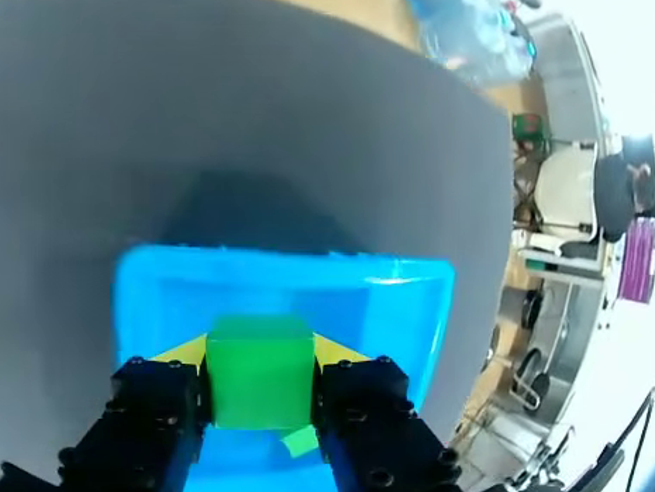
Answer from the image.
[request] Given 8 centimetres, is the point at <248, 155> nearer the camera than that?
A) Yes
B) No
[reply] B
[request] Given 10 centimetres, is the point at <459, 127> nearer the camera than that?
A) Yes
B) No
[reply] B
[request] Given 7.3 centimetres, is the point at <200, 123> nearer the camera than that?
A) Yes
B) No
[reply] B
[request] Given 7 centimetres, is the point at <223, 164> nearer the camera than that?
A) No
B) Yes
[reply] A
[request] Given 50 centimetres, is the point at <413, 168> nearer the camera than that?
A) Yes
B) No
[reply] A
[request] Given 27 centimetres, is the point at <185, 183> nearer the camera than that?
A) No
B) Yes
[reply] B
